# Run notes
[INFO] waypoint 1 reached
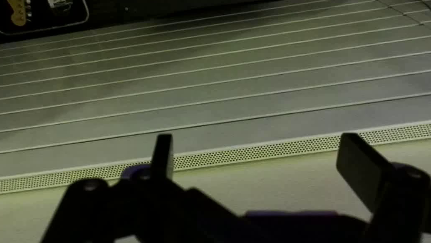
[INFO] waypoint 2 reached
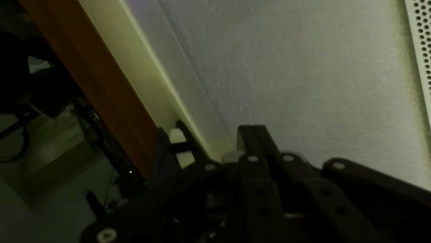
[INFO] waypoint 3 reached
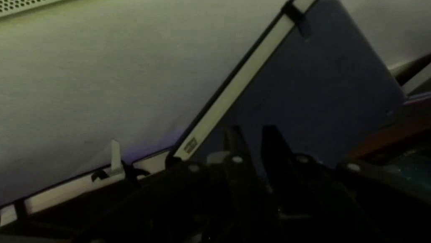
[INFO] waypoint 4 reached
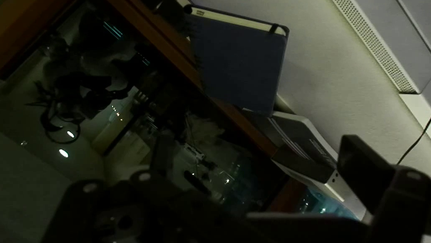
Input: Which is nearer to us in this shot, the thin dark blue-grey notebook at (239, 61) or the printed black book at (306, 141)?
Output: The thin dark blue-grey notebook
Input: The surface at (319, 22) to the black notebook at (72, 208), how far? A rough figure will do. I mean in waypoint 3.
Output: Roughly 208 mm
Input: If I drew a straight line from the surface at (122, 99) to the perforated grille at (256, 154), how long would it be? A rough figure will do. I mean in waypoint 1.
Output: Roughly 339 mm
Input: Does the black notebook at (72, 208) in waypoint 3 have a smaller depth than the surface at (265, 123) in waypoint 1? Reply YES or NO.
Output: YES
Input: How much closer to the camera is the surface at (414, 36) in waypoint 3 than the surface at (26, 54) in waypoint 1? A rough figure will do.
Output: 694 mm
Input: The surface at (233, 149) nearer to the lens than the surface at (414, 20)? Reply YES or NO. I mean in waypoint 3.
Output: YES
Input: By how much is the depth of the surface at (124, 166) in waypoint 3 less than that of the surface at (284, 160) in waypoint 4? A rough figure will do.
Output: 448 mm
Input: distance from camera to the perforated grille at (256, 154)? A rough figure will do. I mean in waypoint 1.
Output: Roughly 519 mm
